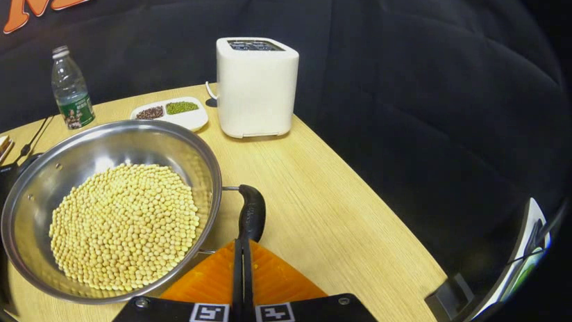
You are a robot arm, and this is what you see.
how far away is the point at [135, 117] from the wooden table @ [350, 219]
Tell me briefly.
About 16.6 in.
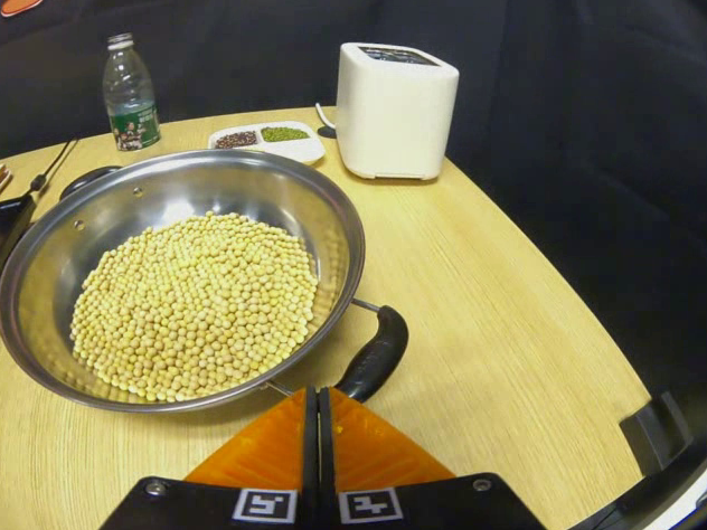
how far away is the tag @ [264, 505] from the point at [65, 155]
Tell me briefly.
About 25.3 in.
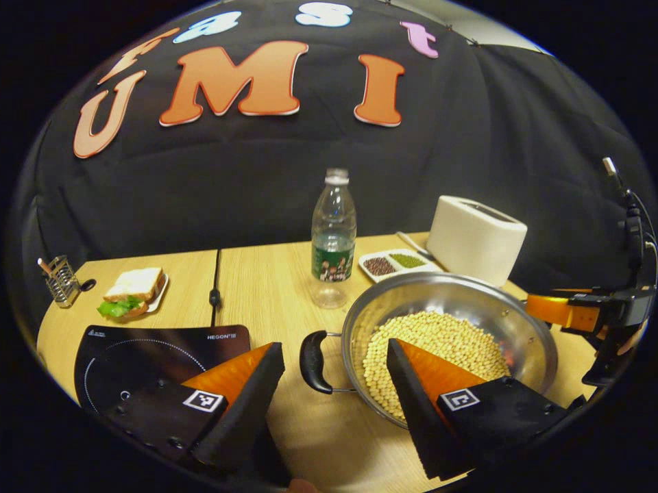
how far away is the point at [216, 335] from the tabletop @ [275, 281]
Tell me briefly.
About 7.4 in.
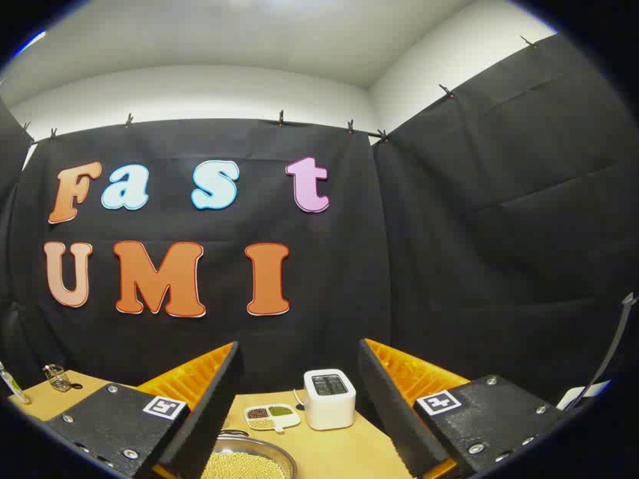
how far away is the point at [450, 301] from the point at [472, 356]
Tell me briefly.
About 9.1 in.
